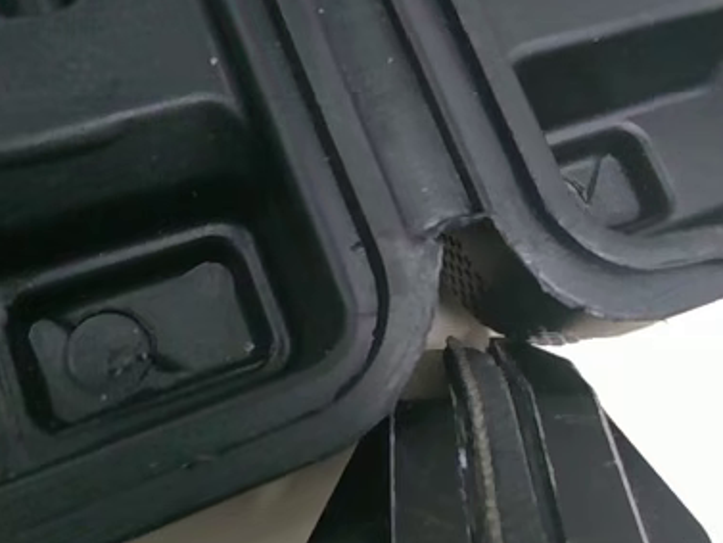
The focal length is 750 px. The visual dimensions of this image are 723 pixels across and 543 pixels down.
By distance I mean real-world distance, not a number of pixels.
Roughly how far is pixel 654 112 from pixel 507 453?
5.9 cm

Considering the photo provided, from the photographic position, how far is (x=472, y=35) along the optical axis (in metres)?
0.079

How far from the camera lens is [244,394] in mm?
67

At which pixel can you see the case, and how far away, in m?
(342,350), 0.069 m

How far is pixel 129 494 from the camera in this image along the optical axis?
63 millimetres

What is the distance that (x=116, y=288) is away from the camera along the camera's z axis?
0.286 feet

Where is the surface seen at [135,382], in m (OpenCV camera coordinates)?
(-0.024, 0.012, 0.083)

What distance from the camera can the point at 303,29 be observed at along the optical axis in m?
0.080

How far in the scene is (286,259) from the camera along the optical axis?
8.0 centimetres

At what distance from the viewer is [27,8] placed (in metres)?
0.085

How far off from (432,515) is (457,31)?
49 mm

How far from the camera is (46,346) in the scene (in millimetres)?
83

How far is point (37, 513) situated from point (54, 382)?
0.079 feet

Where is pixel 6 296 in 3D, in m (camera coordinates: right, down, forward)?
(-0.038, 0.003, 0.083)

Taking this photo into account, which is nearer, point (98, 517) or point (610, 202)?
point (98, 517)

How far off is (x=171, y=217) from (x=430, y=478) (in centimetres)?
4.4
